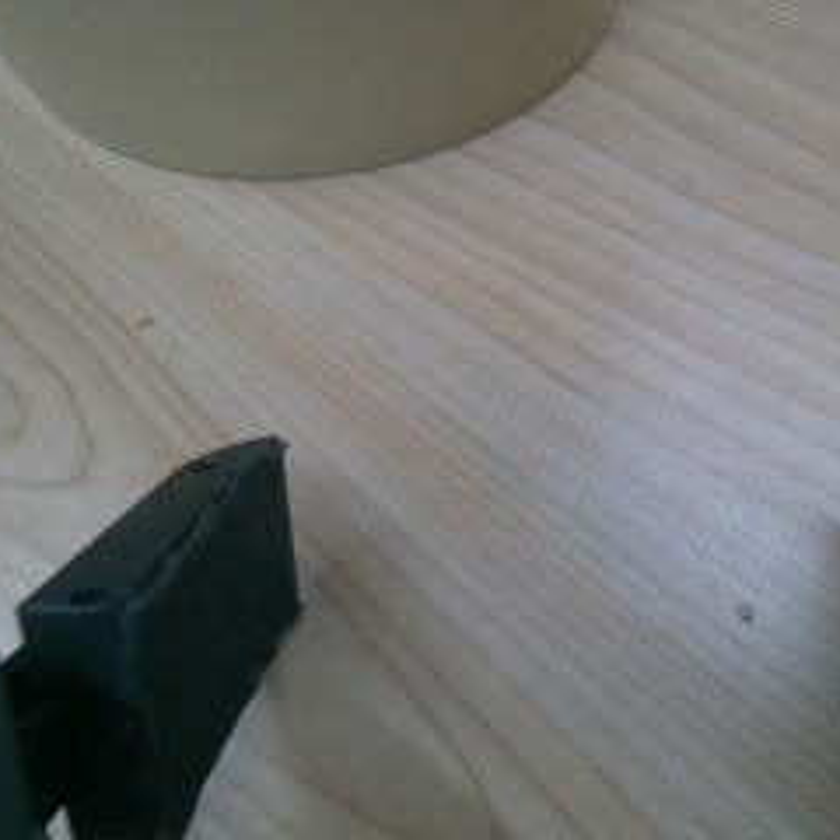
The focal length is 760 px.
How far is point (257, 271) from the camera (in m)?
0.128
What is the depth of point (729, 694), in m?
0.095
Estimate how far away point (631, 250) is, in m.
0.130
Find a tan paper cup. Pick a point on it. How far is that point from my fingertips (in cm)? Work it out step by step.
Where the fingertips would meet: pixel (591, 463), depth: about 11.2 cm
Tan paper cup: pixel (239, 89), depth: about 12.1 cm
Forward = object depth - fingertip depth = 12.1 - 11.2 = 0.9 cm
Right of the fingertips: about -5.5 cm
Down from the fingertips: about -5.9 cm
Straight-line distance = sqrt(forward^2 + right^2 + down^2) = sqrt(0.9^2 + (-5.5)^2 + (-5.9)^2) = 8.1 cm
